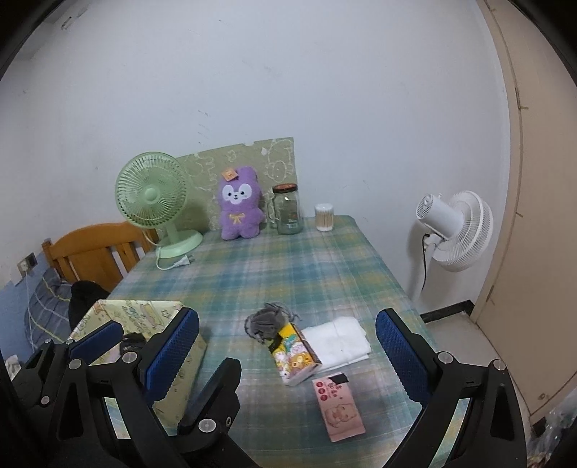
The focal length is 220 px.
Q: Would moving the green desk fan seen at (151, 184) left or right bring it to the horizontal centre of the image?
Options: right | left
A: right
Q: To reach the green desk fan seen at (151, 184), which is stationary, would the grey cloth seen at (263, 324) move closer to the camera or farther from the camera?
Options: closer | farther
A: farther
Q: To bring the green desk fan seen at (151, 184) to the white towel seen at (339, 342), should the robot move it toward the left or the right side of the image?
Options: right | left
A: right
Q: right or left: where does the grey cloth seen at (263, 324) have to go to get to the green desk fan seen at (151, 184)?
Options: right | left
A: left
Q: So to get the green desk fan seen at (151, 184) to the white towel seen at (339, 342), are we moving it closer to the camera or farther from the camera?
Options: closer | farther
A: closer
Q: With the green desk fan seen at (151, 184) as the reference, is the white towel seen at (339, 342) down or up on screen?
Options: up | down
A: down
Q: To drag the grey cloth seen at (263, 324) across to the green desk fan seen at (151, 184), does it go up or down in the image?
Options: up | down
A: up
